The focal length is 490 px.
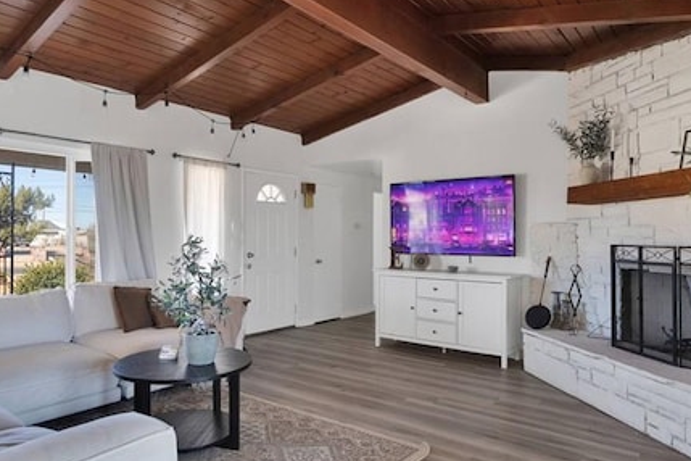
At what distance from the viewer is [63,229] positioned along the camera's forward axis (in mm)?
4323

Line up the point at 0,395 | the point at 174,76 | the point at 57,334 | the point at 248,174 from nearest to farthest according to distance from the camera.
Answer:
the point at 0,395 < the point at 57,334 < the point at 174,76 < the point at 248,174

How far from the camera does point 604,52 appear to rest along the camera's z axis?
4.31 meters

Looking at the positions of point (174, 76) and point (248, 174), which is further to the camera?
point (248, 174)

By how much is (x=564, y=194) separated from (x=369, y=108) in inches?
97.2

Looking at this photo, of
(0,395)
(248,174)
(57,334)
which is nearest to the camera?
(0,395)

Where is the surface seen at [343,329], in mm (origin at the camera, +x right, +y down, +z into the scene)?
(-33, 1297, 6522)

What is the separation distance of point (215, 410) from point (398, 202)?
337 centimetres

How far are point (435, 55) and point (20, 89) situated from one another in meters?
3.46

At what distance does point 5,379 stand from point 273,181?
394 cm

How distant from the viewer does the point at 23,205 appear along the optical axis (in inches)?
160

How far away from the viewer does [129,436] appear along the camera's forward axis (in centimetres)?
148

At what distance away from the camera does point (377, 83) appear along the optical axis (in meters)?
5.48

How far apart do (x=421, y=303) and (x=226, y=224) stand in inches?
92.6

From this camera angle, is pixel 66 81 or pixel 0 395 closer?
pixel 0 395

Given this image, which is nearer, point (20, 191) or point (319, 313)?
point (20, 191)

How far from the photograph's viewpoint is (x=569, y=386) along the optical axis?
3.98 m

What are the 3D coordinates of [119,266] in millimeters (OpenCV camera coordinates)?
(-2066, 330, 4416)

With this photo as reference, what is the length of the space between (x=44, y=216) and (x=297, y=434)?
295cm

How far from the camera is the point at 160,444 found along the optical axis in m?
1.53

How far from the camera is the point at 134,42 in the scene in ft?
12.8

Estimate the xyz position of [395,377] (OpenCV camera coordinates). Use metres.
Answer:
(0.43, 1.29, 4.38)

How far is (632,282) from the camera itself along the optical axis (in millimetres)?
3934
